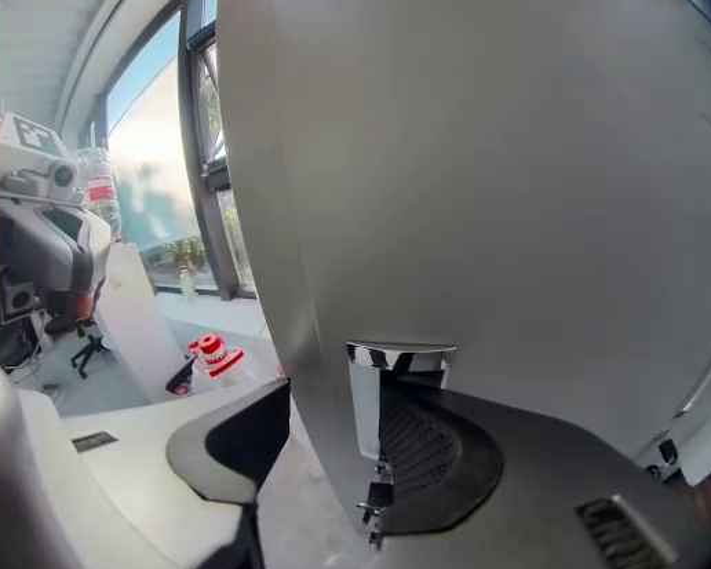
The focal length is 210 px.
Prompt: Find the distance between the point at (189, 306) and the camera. Use inches.
Response: 39.4

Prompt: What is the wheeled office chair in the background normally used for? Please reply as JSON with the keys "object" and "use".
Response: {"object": "office chair", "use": "sitting on, usually at a desk"}

Prompt: Estimate the camera's range to the point at (236, 267). Use inches.
Response: 41.3

Prompt: Please determine how far apart the point at (236, 267) and the point at (164, 135) are. Use inches.
Response: 40.5

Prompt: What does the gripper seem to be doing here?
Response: It seems to be reaching for or gripping the shiny handle on a large grey panel, perhaps to open it.

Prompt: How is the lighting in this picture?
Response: Daylight from the windows brightens the left side, while the big grey surface looks dimmer.

Prompt: The spot at (398, 385): less than 5 in from camera?
Response: yes

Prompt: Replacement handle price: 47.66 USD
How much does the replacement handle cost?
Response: 47.66 USD

